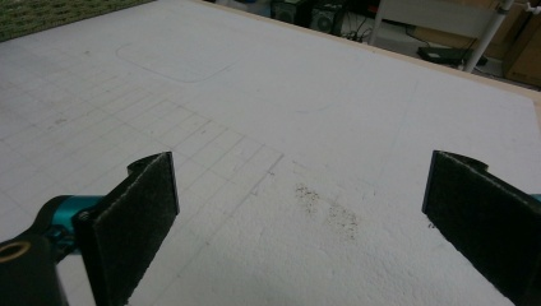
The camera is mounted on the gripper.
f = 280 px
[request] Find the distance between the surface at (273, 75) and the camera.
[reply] The depth is 32.7 centimetres.
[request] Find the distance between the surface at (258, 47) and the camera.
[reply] The depth is 38.3 centimetres.
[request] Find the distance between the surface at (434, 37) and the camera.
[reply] The depth is 212.5 centimetres.
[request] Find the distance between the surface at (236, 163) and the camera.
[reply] The depth is 21.9 centimetres.
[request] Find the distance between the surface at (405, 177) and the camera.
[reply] The depth is 21.9 centimetres.
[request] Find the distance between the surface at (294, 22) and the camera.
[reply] The depth is 159.0 centimetres.
